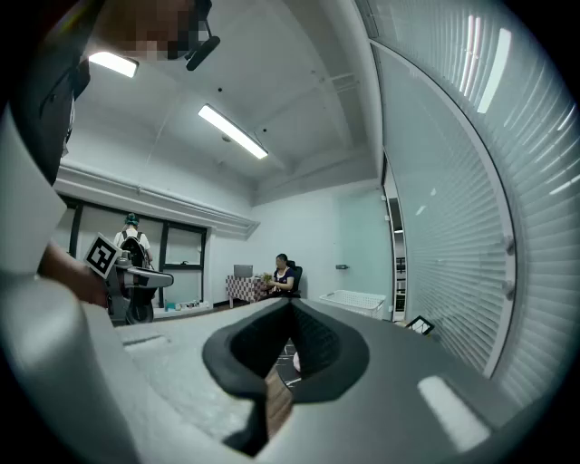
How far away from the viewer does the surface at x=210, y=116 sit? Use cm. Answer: 131.3 cm
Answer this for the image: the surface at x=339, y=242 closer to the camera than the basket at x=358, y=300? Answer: No
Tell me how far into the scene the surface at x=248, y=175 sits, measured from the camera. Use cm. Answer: 363.5 cm
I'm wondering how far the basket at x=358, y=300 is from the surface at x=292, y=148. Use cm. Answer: 311.7 cm
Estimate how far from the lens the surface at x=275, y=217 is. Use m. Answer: 3.250 m
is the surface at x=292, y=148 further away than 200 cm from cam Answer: Yes
